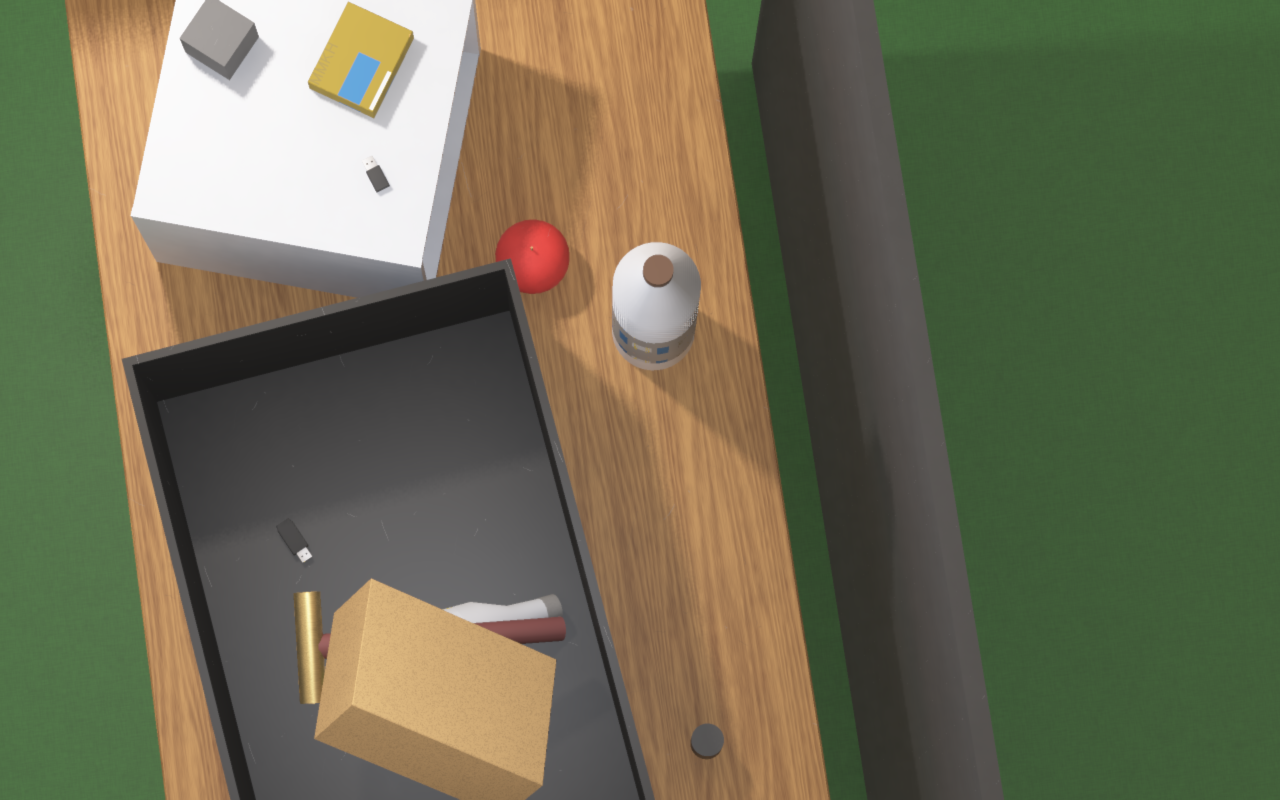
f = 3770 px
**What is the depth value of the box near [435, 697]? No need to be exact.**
3.6 m

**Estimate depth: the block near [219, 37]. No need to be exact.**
3.7 m

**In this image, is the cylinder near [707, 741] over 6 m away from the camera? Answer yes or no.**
No

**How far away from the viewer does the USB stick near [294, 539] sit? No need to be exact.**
3.9 m

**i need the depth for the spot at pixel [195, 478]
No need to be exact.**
3.9 m

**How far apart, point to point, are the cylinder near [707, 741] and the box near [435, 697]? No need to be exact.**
0.4 m

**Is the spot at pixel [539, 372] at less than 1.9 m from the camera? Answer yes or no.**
No

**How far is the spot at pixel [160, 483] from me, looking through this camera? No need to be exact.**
3.7 m

